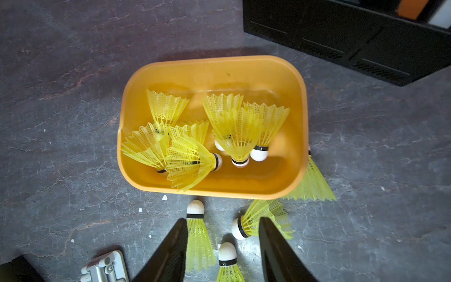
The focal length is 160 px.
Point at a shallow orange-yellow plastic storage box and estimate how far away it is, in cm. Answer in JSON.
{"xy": [263, 77], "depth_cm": 23.1}
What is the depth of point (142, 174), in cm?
22.9
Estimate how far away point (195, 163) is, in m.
0.235
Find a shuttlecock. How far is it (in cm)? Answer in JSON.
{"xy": [263, 208], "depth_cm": 19.7}
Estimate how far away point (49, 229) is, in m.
0.298
